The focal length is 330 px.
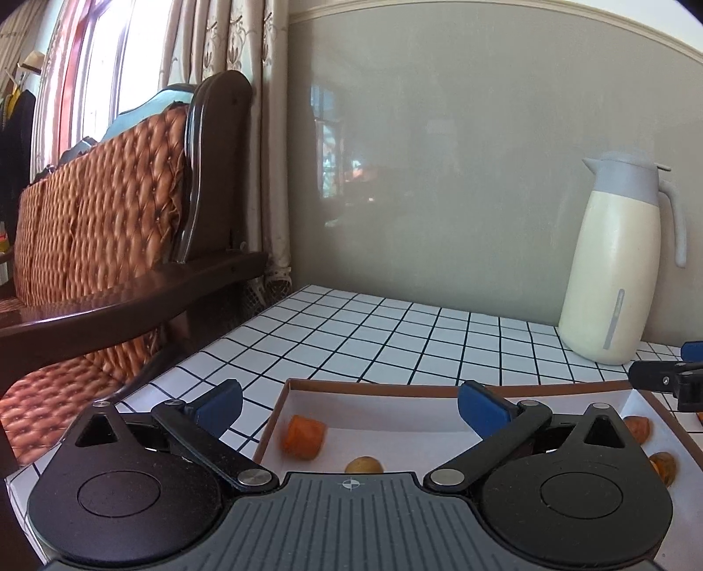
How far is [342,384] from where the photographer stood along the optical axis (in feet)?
0.783

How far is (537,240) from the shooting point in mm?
455

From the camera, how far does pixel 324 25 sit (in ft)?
1.503

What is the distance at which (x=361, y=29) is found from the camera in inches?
17.35

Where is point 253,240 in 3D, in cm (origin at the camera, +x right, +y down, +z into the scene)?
(-18.1, -11.7, 58.7)

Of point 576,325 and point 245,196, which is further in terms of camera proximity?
point 245,196

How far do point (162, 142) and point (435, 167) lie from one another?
47.0 cm

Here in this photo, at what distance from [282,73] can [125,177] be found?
1.183 ft

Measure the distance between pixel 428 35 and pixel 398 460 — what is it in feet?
1.987

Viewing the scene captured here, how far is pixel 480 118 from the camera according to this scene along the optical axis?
0.431 meters

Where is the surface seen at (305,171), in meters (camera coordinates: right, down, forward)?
(-0.084, -0.246, 0.574)

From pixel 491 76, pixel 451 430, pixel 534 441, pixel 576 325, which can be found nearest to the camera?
pixel 534 441

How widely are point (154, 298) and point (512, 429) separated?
0.397 metres

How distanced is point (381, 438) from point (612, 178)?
1.306ft

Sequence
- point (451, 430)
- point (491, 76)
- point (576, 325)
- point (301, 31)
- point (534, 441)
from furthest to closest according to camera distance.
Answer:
point (301, 31) > point (491, 76) > point (576, 325) > point (451, 430) > point (534, 441)

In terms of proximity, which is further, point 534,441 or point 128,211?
point 128,211

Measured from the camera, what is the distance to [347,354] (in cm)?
37.5

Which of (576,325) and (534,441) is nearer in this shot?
(534,441)

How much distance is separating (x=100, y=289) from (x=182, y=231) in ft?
0.856

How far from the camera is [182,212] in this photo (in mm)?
460

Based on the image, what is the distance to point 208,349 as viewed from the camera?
14.33 inches

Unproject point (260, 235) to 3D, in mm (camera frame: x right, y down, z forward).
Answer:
(-169, -129, 593)

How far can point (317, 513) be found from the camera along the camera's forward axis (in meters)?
0.051
